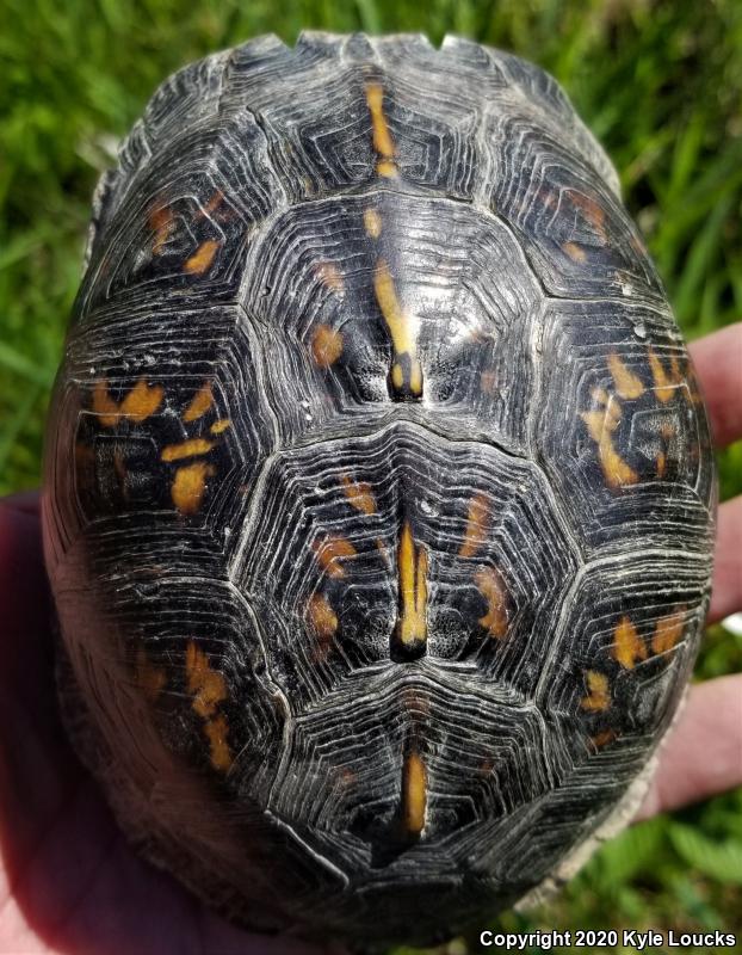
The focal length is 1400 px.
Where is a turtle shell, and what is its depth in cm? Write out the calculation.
Position in the image: (373, 491)
Opposite edges: (359, 39), (381, 942)
Apparent size = √((381 - 359)² + (942 - 39)²) = 903 px
Physical size ≈ 13.3 cm
Distance = focal length · physical size / apparent size = 1400 · 13.3 / 903 = 20.6 cm
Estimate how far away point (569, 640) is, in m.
0.204
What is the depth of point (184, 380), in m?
0.204
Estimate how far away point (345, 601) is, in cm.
19.5
